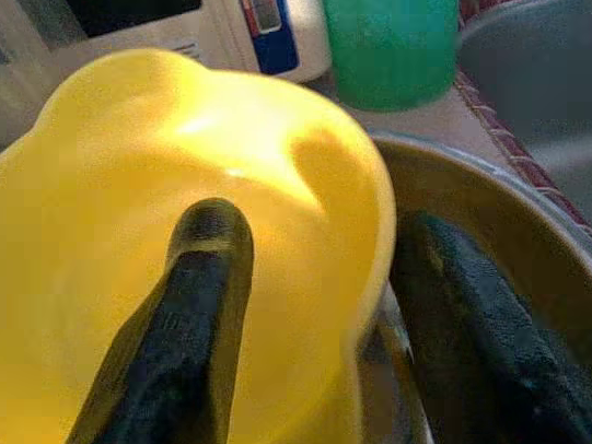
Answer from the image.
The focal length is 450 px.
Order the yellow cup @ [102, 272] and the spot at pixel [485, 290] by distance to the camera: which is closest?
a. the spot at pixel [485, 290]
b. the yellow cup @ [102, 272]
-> a
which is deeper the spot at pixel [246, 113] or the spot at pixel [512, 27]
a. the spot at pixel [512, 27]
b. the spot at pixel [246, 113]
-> a
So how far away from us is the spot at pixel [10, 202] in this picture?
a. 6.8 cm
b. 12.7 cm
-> b
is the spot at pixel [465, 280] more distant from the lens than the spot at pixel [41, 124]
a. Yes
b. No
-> b
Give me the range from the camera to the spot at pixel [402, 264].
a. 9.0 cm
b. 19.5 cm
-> a
